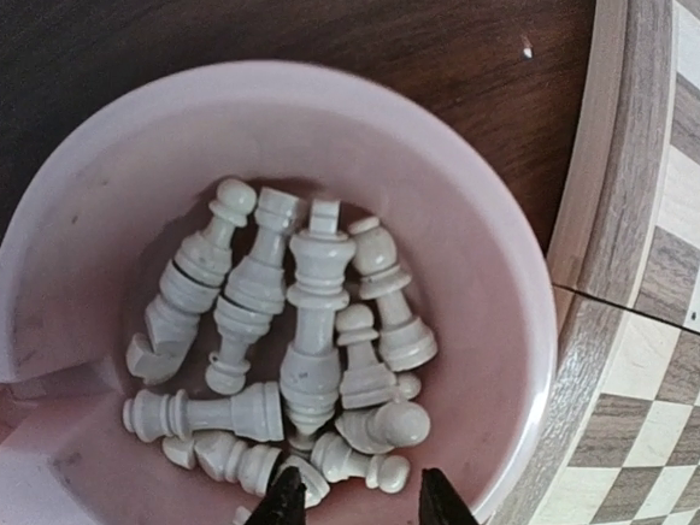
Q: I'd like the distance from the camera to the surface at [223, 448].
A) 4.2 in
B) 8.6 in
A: A) 4.2 in
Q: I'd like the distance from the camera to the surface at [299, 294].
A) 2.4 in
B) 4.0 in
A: B) 4.0 in
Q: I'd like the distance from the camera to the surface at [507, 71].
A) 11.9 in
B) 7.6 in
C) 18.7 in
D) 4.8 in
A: D) 4.8 in
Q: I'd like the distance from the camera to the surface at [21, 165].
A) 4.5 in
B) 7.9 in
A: A) 4.5 in
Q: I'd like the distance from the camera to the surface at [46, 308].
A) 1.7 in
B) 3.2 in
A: B) 3.2 in
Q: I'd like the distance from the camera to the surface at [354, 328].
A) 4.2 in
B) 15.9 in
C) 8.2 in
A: A) 4.2 in
